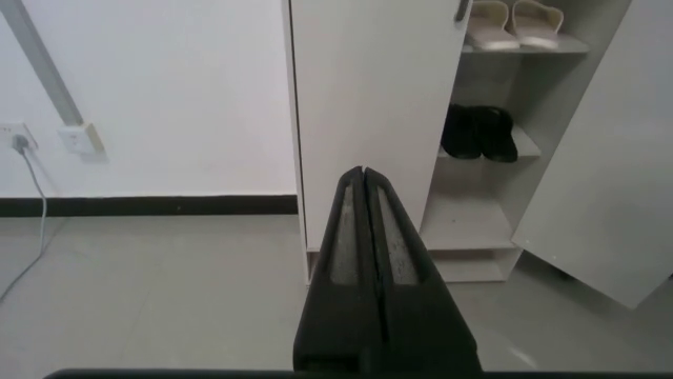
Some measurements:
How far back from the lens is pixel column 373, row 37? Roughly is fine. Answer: 0.44 metres
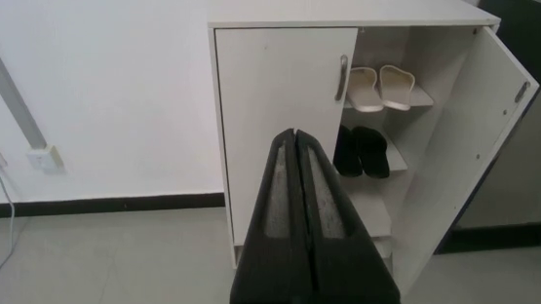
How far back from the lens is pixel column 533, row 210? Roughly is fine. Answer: 0.92 metres
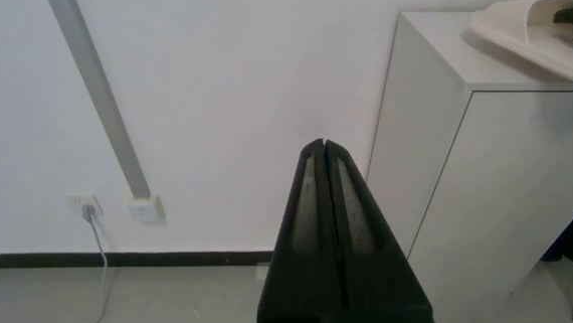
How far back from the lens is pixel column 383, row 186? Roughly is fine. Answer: 0.61 metres
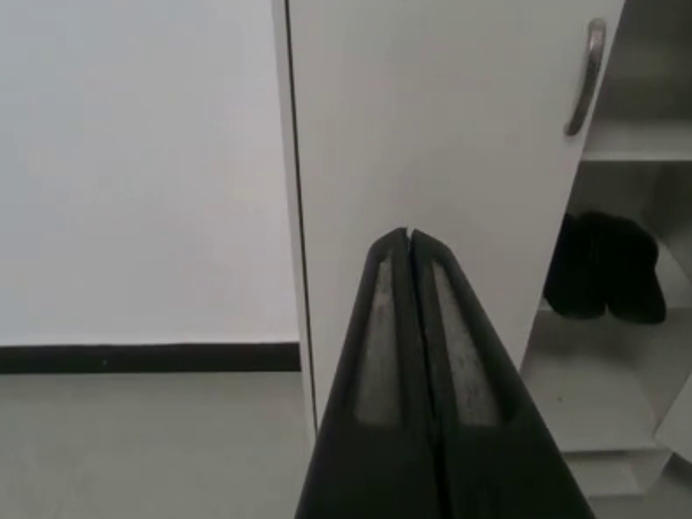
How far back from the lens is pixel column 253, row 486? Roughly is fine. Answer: 0.81 metres
